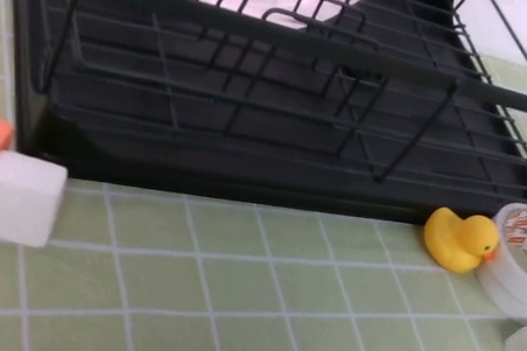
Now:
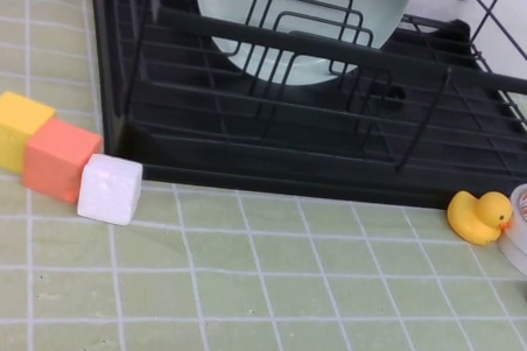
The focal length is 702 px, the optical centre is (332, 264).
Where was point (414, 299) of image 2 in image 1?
[387, 345]
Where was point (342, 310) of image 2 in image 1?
out of view
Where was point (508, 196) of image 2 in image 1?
[494, 220]
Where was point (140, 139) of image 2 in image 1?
[65, 129]
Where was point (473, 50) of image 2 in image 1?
[456, 21]
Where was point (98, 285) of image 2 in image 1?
[1, 336]
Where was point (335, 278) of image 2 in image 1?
[299, 318]
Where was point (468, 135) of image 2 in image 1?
[449, 134]
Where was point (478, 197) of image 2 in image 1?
[462, 218]
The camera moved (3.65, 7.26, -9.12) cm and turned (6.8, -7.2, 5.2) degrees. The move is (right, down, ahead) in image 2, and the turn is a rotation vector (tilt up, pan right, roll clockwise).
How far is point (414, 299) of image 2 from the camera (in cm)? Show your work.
In image 1: (387, 345)
Lens distortion: small
Corrected for the turn = (387, 345) rotated by (-6.8, 7.2, -5.2) degrees = (491, 424)
Shift in y = 424 − 299 = 125 px
Pixels from centre = 424 − 264 = 160 px
Depth = (focal length × move down − pixels from centre × move ahead) ÷ shift = (702 × 7.26 − 160 × (-9.12)) ÷ 125 = (5096.52 − (-1459.2)) ÷ 125 = 6555.72 ÷ 125 = 52.4 cm
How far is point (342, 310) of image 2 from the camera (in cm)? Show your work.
In image 1: out of view, so can't triangulate
Estimated depth ≈ 48.8 cm
